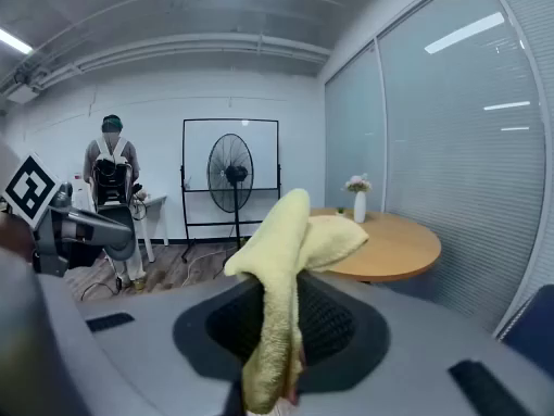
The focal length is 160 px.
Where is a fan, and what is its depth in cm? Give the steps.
Position in the image: (229, 163)
Opposite edges: (210, 190), (251, 190)
Size in pixels = 251 − 210 = 41 px
Physical size ≈ 42.8 cm
Distance = focal length × physical size ÷ size in pixels = 160 × 42.8 ÷ 41 = 167.0 cm
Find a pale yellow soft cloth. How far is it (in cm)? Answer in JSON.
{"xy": [290, 242], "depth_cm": 10.4}
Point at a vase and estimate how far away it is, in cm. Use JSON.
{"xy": [360, 200], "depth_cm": 98.7}
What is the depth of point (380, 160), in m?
1.325
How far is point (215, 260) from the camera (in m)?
1.806
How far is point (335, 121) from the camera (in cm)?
205.1
